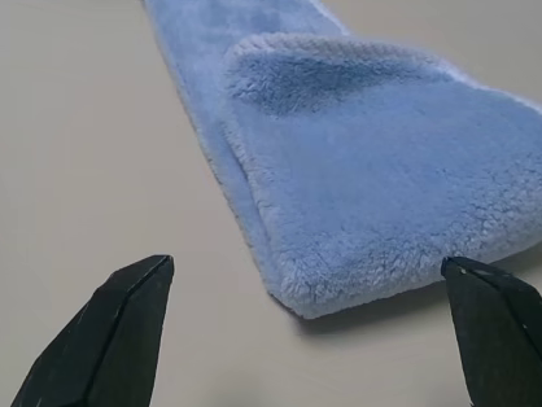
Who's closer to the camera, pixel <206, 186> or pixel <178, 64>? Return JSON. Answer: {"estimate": "pixel <206, 186>"}
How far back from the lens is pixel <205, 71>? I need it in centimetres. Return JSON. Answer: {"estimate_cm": 23.3}
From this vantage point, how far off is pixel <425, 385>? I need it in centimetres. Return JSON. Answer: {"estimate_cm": 15.9}
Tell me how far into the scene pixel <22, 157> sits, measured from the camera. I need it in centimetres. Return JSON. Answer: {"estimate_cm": 20.0}
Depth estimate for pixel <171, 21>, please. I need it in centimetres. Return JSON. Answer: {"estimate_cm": 26.3}
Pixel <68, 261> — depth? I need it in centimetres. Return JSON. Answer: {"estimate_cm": 17.1}
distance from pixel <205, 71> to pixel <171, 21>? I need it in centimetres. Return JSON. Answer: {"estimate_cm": 4.9}
